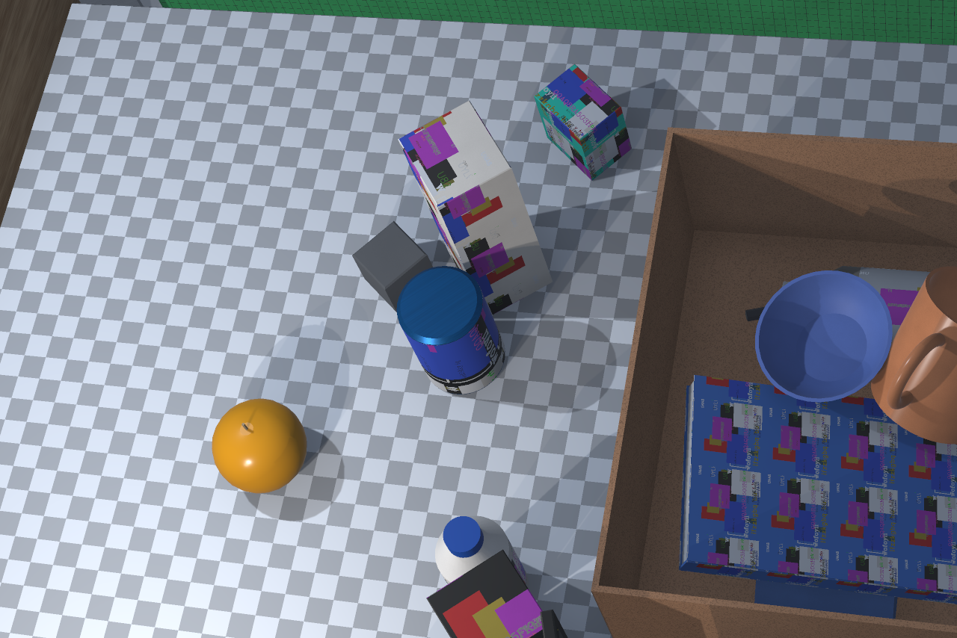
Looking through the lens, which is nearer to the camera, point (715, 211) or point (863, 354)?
point (863, 354)

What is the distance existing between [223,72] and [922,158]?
0.715 m

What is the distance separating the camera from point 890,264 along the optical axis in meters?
1.766

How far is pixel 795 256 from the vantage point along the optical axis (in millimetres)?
1787

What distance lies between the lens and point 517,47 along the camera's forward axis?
6.384ft

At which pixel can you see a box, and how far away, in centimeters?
(583, 122), 180.8 centimeters

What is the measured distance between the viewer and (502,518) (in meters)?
1.737

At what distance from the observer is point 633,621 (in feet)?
5.127

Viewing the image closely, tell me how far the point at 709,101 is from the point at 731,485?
457 millimetres

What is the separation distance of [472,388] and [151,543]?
313mm

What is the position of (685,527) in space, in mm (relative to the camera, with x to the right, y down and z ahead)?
(158, 159, 1557)

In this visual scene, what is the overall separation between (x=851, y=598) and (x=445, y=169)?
46.8 centimetres

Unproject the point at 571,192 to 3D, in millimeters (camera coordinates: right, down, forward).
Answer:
(85, -115, 1864)

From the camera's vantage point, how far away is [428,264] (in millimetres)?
1823

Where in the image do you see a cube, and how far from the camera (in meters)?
[391, 262], 1.812 meters

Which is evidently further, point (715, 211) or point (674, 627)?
point (715, 211)

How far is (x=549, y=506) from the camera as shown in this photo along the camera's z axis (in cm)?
173.3

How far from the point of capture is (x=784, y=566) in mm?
1542

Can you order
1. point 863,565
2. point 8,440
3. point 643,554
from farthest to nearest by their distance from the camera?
point 8,440 > point 643,554 > point 863,565
